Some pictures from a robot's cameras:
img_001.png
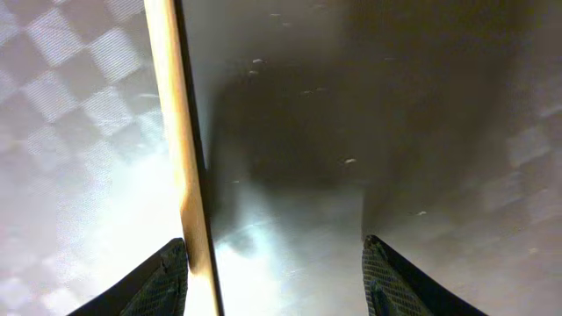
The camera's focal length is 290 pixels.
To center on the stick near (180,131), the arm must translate left.
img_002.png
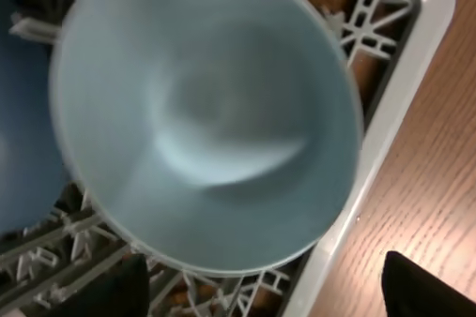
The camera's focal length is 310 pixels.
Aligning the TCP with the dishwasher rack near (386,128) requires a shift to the right.
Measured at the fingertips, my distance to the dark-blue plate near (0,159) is 18.3 centimetres.
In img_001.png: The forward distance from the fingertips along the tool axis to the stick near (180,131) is 1.2 centimetres.
